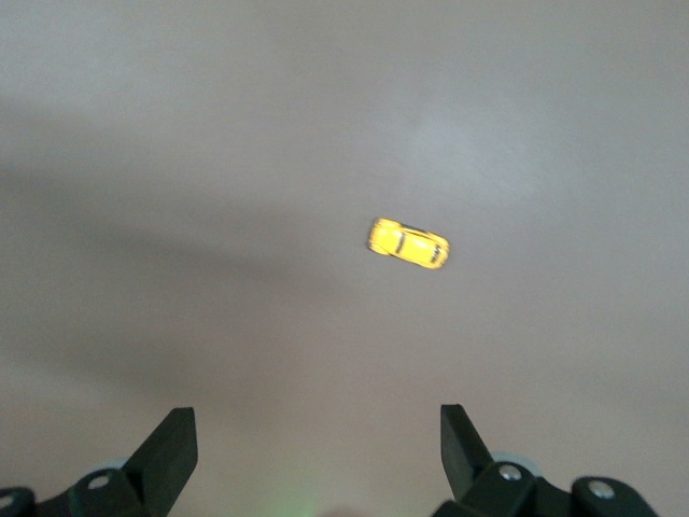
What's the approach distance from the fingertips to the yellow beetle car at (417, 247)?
39.7 centimetres
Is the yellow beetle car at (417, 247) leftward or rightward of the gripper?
right
